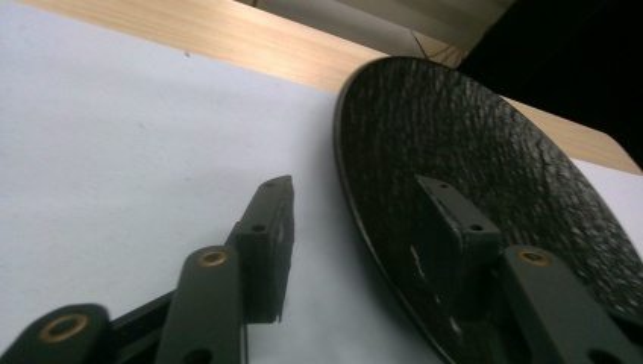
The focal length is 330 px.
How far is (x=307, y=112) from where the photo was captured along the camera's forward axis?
0.167m

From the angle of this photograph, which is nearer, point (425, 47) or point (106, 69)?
point (106, 69)

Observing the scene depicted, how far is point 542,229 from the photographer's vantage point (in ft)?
0.632

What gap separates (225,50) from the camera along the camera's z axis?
0.199 metres

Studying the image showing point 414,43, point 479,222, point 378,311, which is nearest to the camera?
point 479,222

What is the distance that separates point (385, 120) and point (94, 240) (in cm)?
13.3

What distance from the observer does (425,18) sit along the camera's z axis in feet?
4.751

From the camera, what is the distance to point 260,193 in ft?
0.291

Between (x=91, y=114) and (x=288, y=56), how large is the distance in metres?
0.142

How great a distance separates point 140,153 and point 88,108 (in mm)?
25

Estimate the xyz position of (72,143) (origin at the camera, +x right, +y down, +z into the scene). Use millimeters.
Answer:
(-80, -12, 105)

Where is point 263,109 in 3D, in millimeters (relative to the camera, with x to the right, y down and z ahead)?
(-27, -33, 153)

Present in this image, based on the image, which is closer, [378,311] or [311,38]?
[378,311]

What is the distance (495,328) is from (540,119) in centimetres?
40.4

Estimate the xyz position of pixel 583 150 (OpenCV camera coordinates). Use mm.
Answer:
(319, -37, 395)

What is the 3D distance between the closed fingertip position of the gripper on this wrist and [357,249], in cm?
3.0

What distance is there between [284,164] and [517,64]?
1434mm

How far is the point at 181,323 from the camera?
5.0cm

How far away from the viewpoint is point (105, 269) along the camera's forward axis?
0.090m

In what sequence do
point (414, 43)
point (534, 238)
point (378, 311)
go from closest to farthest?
1. point (378, 311)
2. point (534, 238)
3. point (414, 43)

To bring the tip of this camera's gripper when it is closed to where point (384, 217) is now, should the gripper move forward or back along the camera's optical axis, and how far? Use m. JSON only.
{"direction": "forward", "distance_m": 0.022}

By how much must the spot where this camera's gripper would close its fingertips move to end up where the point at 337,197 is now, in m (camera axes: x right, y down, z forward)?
(-0.003, 0.001, 0.032)

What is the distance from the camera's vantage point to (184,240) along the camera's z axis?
10.4 centimetres

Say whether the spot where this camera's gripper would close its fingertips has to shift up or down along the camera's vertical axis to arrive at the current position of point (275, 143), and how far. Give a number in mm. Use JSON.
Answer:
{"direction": "up", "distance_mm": 23}

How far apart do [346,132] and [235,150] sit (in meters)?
0.046

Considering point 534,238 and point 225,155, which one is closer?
point 225,155

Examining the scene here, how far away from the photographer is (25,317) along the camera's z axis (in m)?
0.078
